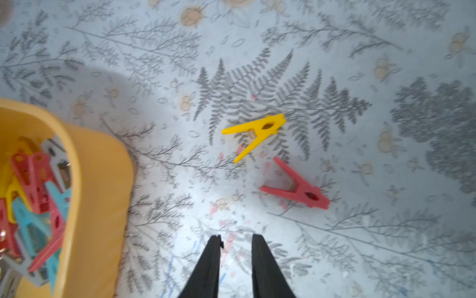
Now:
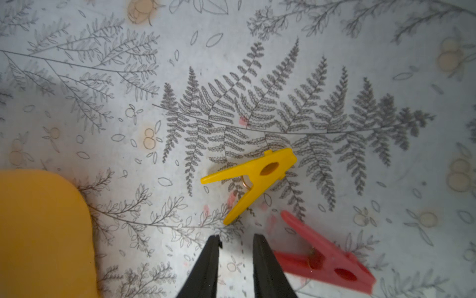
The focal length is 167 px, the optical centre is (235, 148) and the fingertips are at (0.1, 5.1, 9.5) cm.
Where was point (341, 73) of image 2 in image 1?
[318, 72]
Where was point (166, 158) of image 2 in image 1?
[196, 117]
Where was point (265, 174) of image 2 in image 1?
[265, 129]
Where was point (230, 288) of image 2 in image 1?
[233, 213]
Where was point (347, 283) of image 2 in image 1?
[312, 201]
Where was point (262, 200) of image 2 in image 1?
[261, 151]
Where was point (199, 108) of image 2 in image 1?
[224, 85]
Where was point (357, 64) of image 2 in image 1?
[328, 68]
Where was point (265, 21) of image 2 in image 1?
[273, 35]
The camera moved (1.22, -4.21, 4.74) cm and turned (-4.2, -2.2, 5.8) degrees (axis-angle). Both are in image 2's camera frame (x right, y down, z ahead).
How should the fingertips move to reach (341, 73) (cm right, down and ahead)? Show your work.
Same point in image 1: (318, 72)
Lens distortion: small, but non-square pixels can throw off triangulation
Depth by eye ≈ 9.6 cm
Right of the camera ≈ 6.1 cm
Down from the camera ≈ -4.1 cm
From the fingertips = (right, down, depth) - fingertips = (6.1, -4.1, 9.6) - (0.1, 5.1, 9.5) = (6.0, -9.2, 0.1) cm
Is that point where the fingertips would close? no
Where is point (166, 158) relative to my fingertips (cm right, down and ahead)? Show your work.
Same point in image 1: (196, 117)
Lens distortion: small, but non-square pixels can throw off triangulation
Depth by eye ≈ 11.3 cm
Right of the camera = (x - centre x) * depth / focal length = (166 - 235) * 11.3 / 167 = -4.7 cm
Down from the camera = (y - centre y) * depth / focal length = (158 - 148) * 11.3 / 167 = 0.7 cm
From the fingertips = (right, down, depth) - fingertips = (-4.7, 0.7, 11.3) - (0.1, 5.1, 9.5) = (-4.8, -4.4, 1.8) cm
Is that point where the fingertips would close? no
